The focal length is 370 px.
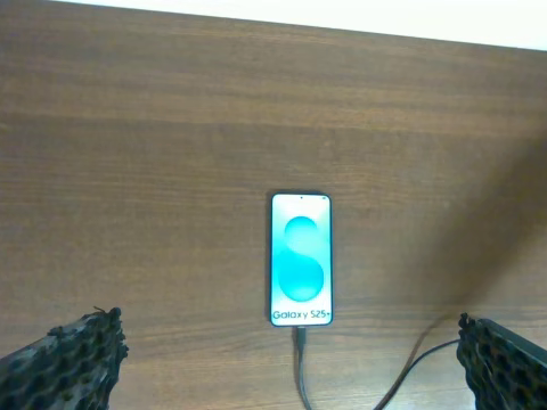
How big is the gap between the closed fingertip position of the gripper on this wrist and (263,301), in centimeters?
35.6

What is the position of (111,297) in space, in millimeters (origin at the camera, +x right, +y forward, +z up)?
(-179, 422, -103)

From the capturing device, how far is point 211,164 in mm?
462

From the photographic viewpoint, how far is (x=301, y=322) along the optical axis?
435 millimetres

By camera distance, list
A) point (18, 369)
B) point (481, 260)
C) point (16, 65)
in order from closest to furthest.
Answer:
1. point (18, 369)
2. point (16, 65)
3. point (481, 260)

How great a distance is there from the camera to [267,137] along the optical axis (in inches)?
18.78

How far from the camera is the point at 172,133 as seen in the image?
1.517ft

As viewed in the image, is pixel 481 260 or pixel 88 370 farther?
pixel 481 260

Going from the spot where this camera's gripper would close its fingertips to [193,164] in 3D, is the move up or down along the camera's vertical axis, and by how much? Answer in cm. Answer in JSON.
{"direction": "up", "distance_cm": 8.3}

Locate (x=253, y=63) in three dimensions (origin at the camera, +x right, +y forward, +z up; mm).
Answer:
(-26, 492, 188)

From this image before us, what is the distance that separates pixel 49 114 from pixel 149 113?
111 millimetres

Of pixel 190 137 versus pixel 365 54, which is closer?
pixel 190 137

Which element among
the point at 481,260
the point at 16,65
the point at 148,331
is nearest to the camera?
the point at 148,331

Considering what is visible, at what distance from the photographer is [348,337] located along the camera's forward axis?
1.464ft

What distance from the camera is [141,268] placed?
432mm

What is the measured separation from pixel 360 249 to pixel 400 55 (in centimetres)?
29.1

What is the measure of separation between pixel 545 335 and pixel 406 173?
0.29 metres

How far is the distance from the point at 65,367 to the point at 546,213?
620mm

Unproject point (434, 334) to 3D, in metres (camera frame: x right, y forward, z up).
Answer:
(0.208, 0.460, -0.167)

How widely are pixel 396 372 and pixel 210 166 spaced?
343 millimetres

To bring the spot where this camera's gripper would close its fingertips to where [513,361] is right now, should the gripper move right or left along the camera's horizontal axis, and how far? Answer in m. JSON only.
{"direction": "right", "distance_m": 0.045}

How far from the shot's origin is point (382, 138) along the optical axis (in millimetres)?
498

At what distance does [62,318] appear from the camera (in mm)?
413

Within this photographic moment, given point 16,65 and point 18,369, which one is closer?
point 18,369

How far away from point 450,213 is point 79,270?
0.47 m

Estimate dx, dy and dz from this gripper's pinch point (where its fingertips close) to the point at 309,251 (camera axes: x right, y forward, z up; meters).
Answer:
(0.038, 0.354, -0.022)

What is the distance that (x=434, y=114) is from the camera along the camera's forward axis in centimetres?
51.5
